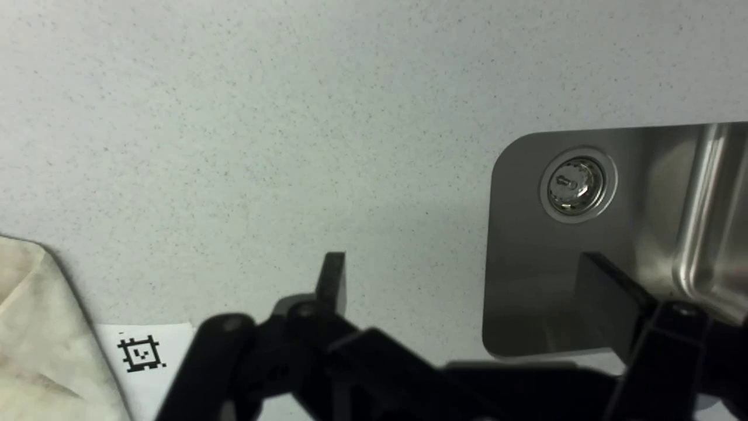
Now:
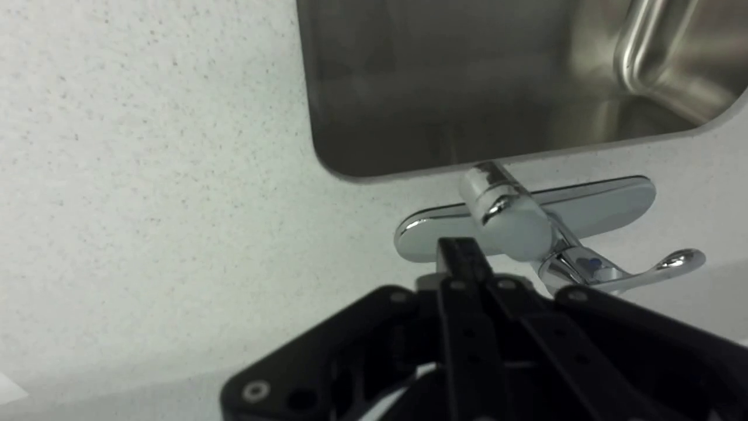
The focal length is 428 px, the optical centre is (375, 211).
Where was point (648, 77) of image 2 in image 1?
[702, 288]
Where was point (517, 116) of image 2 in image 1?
hidden
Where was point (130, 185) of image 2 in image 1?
hidden
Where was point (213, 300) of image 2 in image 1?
out of view
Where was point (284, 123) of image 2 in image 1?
[467, 321]
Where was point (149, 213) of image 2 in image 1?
hidden
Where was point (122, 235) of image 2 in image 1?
hidden
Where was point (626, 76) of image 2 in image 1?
[685, 286]
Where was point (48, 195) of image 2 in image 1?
hidden
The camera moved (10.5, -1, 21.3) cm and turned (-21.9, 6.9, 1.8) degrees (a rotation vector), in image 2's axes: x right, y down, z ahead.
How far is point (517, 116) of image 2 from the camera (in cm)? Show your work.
Match in image 1: hidden, so can't triangulate
Depth by eye ≈ 44.6 cm
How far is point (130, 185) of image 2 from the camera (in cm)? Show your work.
Match in image 1: hidden, so can't triangulate
Depth by eye ≈ 28.8 cm
